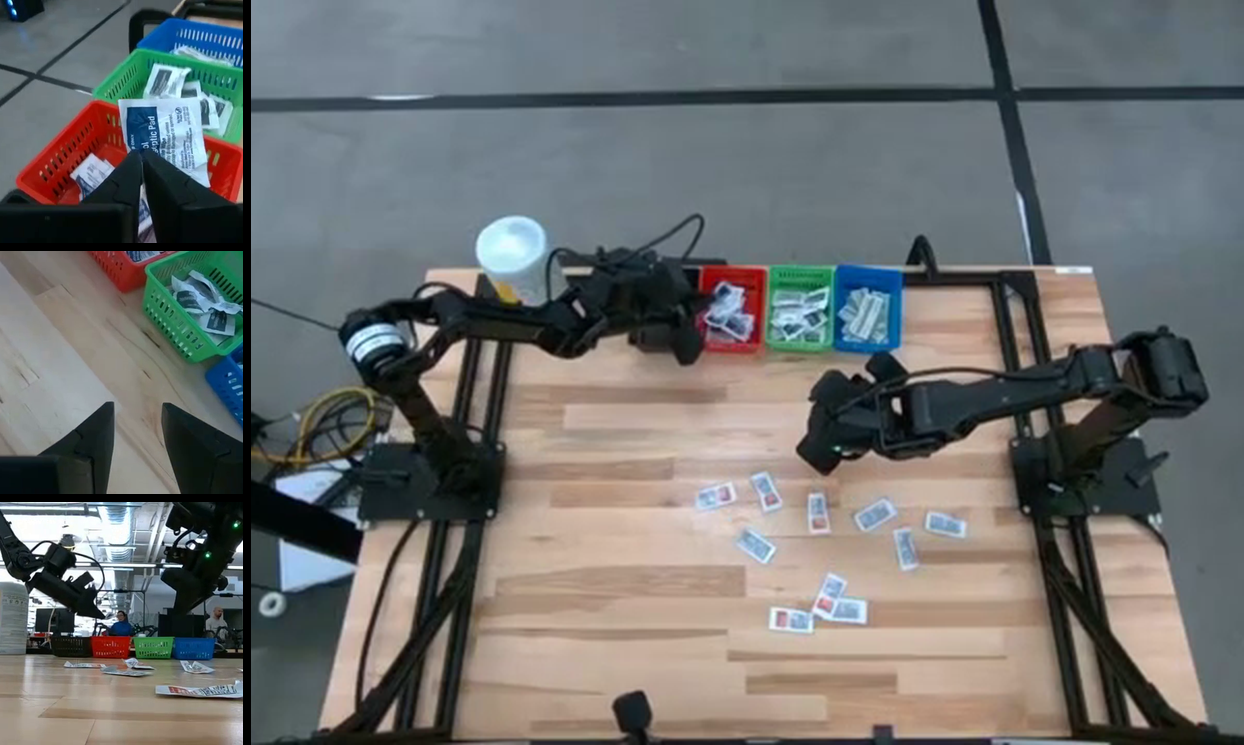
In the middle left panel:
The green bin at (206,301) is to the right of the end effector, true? Yes
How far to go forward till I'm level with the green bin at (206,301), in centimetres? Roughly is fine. 17
